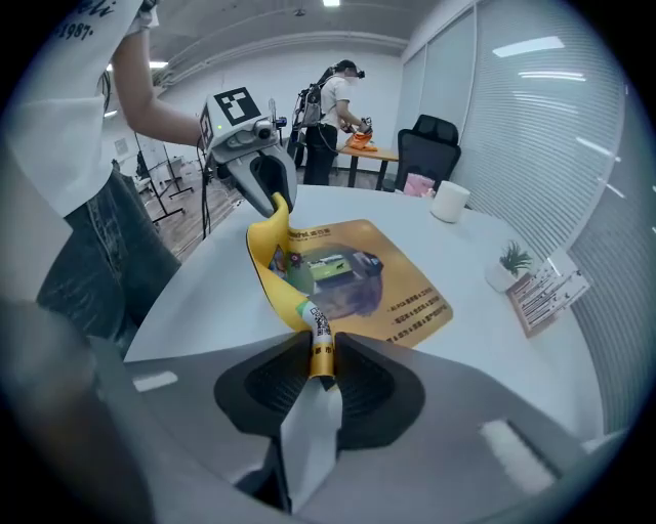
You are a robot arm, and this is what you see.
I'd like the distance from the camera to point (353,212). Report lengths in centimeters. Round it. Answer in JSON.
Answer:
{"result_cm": 35}
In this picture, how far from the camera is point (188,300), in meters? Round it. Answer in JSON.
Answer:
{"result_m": 0.17}
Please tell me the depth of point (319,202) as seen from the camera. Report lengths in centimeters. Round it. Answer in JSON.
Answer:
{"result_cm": 38}
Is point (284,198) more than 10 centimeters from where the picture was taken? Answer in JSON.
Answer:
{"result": true}
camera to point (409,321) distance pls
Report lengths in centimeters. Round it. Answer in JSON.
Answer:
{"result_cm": 17}
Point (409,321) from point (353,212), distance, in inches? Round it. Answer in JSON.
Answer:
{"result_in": 10}
